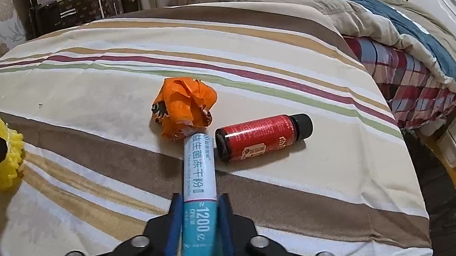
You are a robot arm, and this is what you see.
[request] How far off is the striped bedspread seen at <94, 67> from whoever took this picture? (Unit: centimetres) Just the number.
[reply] 23.5
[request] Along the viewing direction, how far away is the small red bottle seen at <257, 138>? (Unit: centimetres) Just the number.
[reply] 13.4
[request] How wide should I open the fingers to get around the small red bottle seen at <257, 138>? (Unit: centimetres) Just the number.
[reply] 2.3
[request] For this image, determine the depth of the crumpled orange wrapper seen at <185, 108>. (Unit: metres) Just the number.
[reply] 0.131
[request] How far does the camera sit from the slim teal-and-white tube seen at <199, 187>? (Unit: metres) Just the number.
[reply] 0.121
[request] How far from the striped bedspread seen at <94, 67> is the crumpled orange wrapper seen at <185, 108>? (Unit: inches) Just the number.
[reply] 7.0
